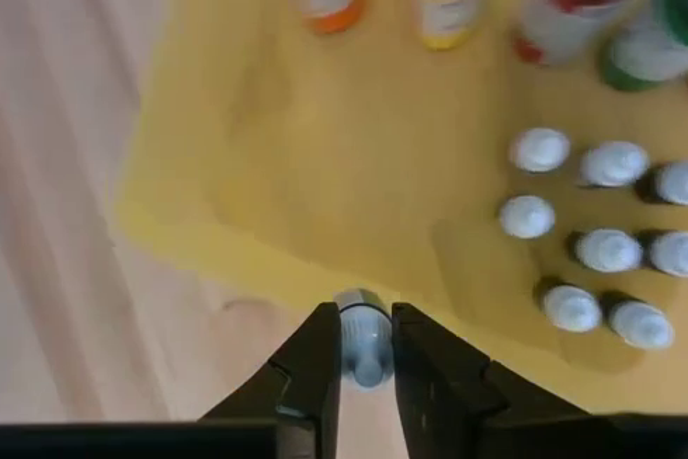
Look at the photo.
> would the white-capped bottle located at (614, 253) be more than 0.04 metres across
nope
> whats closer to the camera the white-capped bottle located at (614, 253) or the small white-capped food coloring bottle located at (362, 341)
the small white-capped food coloring bottle
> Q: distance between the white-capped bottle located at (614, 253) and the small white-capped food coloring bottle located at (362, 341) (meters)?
~0.126 metres
